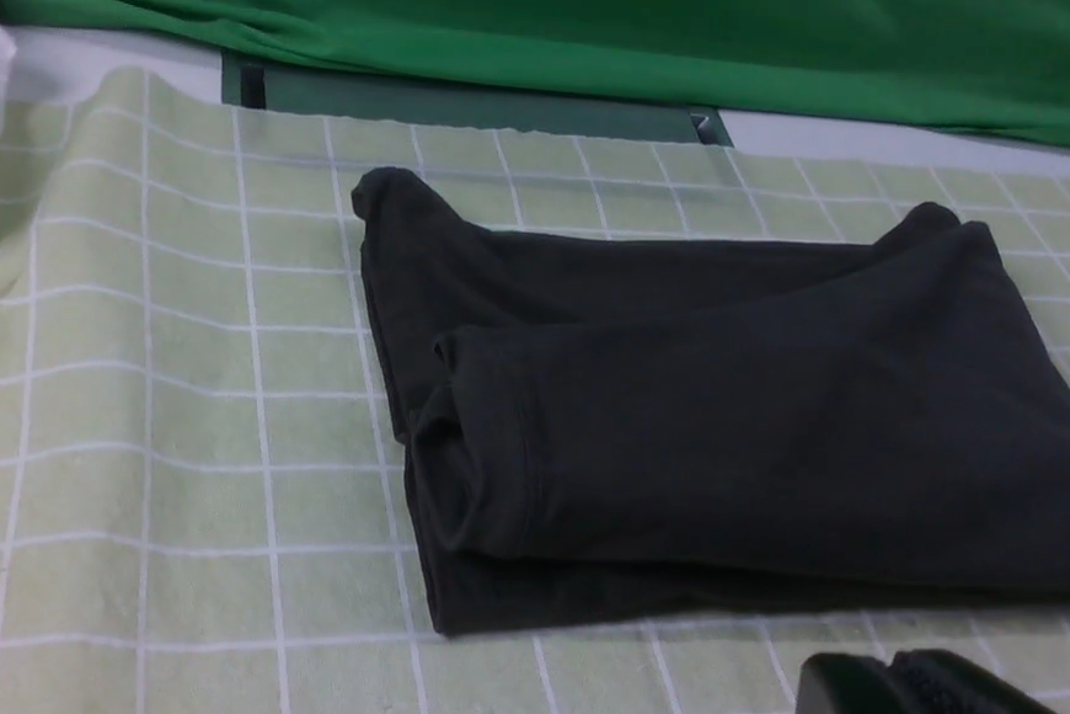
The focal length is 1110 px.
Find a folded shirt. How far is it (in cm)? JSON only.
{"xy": [749, 417], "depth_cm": 43.4}
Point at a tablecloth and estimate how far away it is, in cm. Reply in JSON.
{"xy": [35, 553], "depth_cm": 38.6}
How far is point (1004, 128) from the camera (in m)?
0.74
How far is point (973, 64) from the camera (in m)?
0.71
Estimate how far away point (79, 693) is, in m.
0.36
